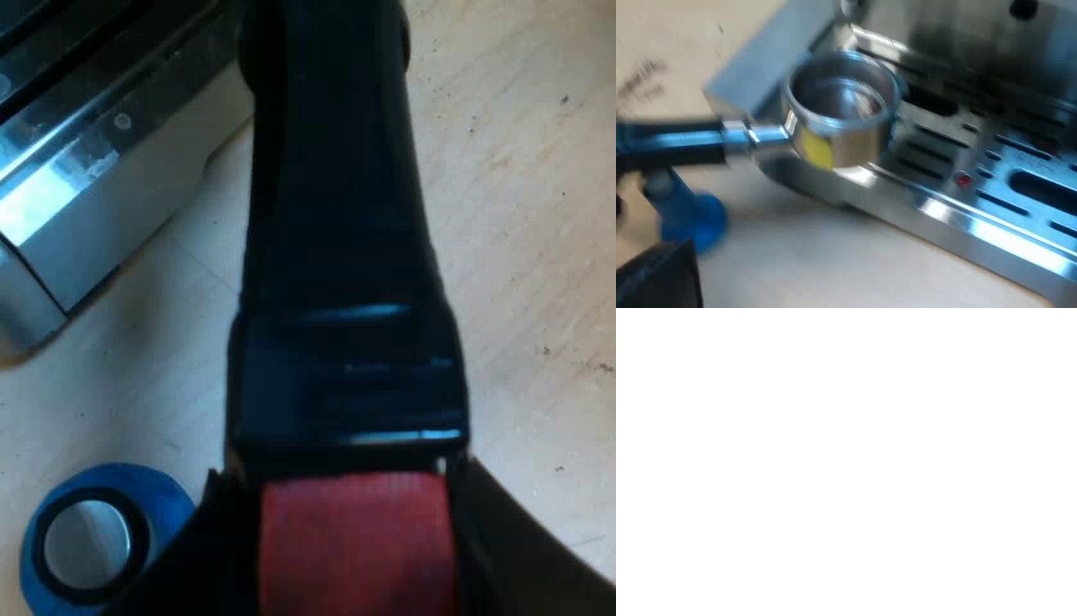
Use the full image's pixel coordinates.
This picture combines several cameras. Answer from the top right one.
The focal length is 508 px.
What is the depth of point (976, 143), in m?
0.367
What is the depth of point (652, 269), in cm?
8.1
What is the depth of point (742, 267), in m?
0.381
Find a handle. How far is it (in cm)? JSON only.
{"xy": [678, 143], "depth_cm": 25.1}
